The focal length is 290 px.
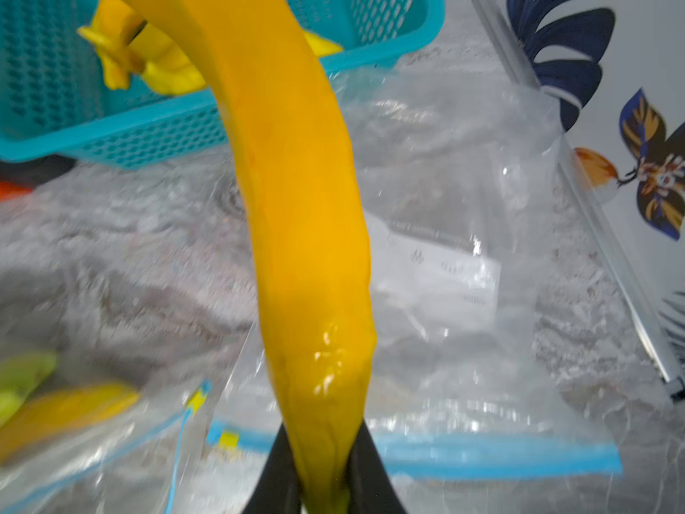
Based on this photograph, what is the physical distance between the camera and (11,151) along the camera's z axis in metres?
0.194

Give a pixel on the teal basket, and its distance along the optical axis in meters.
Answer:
(60, 133), 0.198 meters

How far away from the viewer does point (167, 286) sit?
10.88 inches

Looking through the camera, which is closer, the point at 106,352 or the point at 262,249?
the point at 262,249

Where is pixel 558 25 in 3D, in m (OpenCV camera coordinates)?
(0.226, -0.228, 0.312)

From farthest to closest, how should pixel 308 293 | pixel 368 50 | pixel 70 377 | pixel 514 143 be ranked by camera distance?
1. pixel 514 143
2. pixel 70 377
3. pixel 368 50
4. pixel 308 293

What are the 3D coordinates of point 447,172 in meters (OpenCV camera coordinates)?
(0.112, -0.085, 0.315)

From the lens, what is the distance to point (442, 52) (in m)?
0.344

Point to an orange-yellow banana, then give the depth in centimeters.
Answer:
[305, 223], 6.5 centimeters

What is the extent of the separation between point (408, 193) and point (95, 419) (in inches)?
13.61

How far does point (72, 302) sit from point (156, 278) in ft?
0.276

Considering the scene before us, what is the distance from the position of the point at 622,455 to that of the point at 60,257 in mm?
568

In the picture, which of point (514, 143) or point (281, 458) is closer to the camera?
point (281, 458)

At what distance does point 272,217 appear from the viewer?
0.065 metres

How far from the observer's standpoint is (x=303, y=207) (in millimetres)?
65

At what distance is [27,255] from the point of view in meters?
0.273

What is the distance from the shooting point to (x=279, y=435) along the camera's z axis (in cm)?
7.1

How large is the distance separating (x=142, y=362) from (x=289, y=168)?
29.0 cm

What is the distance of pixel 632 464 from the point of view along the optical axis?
282 millimetres
